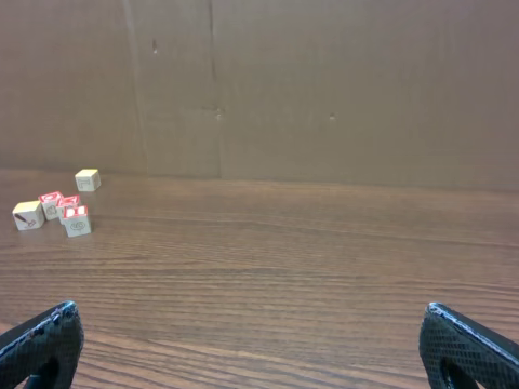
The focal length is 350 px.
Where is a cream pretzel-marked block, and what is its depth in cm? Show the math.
Pixel: (77, 223)
Opposite edges: (74, 207), (78, 234)
Apparent size = sqrt((78 - 74)^2 + (234 - 207)^2) = 27 px
Real size ≈ 3.7 cm
Distance from the camera = focal length * real size / apparent size = 350 * 3.7 / 27 = 48.0 cm
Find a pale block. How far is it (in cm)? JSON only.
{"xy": [70, 201], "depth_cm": 51.2}
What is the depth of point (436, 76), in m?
0.519
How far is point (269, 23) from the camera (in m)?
0.528
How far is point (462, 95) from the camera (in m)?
0.523
